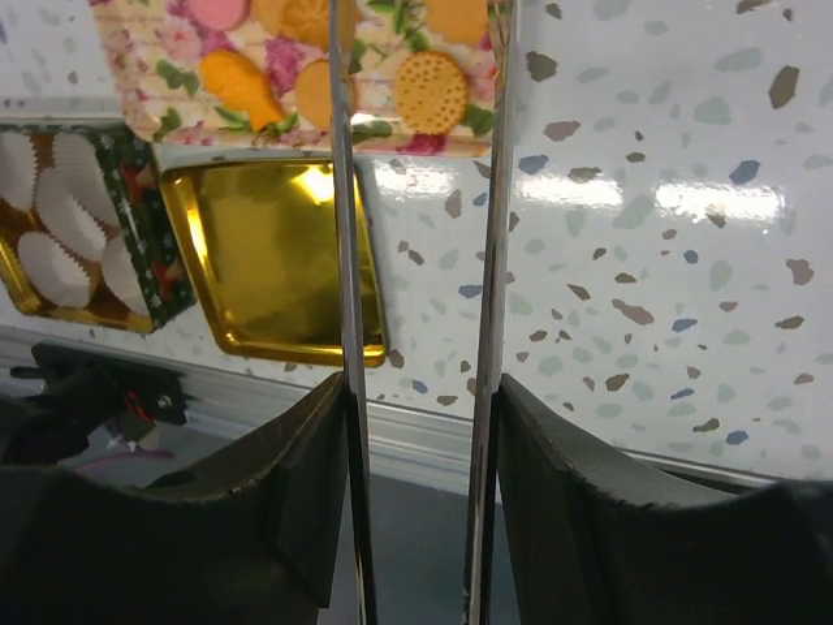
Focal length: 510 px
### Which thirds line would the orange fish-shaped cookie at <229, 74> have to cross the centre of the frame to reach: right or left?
Right.

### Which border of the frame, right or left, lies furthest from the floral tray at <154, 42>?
Right.

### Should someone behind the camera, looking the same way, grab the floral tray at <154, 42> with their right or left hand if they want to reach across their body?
Right.

